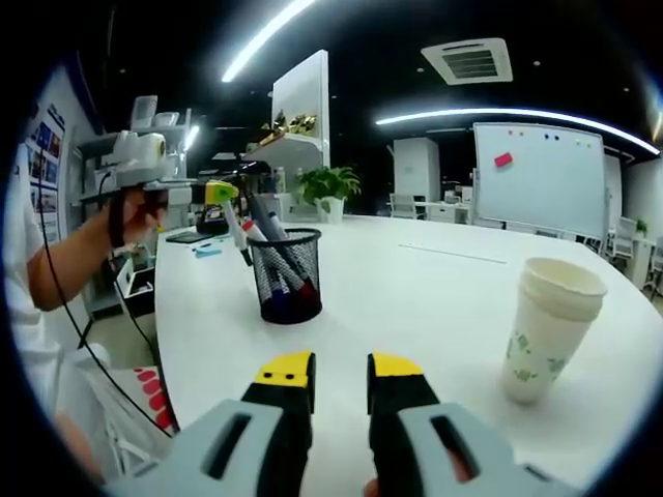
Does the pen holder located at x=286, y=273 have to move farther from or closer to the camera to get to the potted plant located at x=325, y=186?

Farther.

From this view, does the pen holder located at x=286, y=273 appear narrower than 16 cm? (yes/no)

Yes.

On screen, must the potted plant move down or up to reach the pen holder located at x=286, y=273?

Down.

